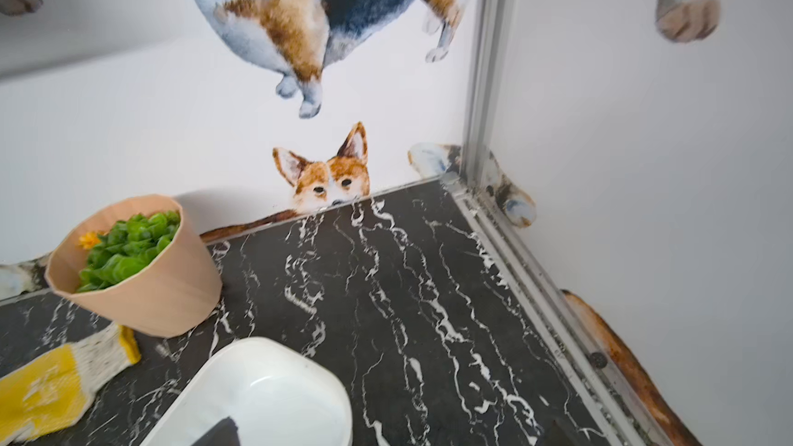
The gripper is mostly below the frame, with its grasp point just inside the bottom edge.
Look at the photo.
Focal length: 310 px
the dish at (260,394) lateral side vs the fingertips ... Left
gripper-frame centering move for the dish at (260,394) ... Left 14.8 centimeters and down 19.1 centimeters
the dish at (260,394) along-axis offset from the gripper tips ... 18.0 centimeters
